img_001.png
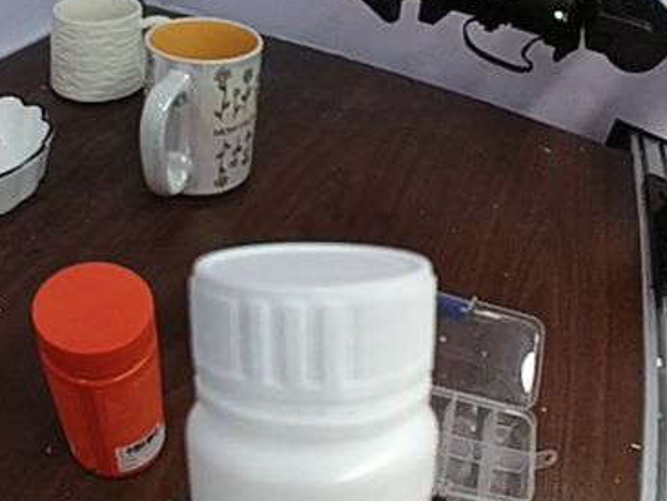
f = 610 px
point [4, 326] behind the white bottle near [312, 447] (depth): 28.2 cm
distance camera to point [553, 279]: 46.4 cm
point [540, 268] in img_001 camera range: 47.3 cm
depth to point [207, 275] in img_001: 6.7 cm
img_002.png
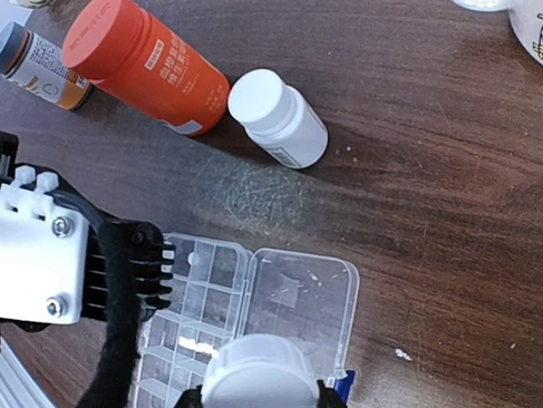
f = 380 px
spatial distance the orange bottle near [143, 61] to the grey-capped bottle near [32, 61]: 18.7 cm
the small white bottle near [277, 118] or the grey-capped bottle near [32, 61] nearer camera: the small white bottle
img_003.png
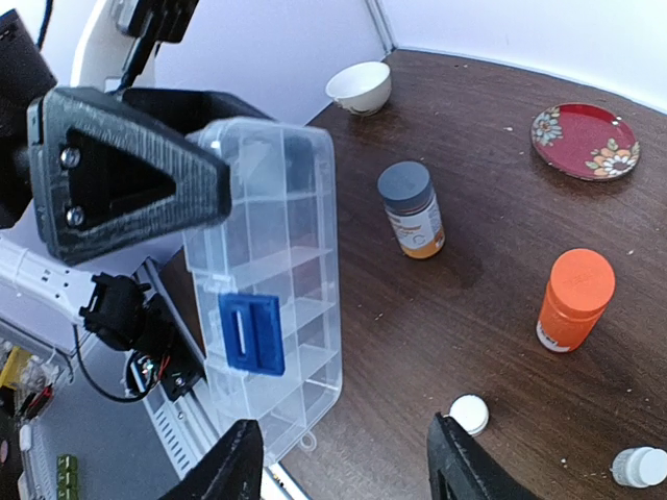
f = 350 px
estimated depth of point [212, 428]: 37.3 cm
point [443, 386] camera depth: 31.4 cm
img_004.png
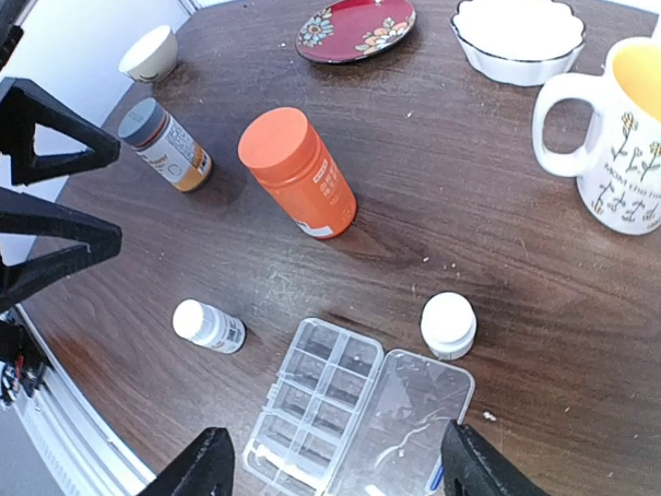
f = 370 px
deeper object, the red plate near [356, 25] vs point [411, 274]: the red plate near [356, 25]
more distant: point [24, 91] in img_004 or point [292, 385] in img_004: point [292, 385] in img_004
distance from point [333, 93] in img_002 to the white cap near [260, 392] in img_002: 18.1 cm
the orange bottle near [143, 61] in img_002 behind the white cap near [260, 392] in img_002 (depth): 10.6 cm
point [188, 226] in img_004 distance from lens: 38.0 cm
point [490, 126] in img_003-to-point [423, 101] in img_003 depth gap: 9.1 cm
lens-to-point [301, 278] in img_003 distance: 13.7 cm
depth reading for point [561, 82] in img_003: 47.5 cm
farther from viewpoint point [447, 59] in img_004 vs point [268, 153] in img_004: point [447, 59] in img_004
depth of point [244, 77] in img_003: 59.4 cm
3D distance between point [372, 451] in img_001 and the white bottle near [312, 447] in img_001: 0.7 cm
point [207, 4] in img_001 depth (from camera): 81.9 cm
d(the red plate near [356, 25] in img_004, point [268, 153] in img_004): 31.1 cm
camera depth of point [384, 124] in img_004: 34.5 cm
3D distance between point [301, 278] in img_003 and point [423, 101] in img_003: 53.2 cm
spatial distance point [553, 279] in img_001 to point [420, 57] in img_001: 40.3 cm
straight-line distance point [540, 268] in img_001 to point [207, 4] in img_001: 61.3 cm
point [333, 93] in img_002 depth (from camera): 21.8 cm
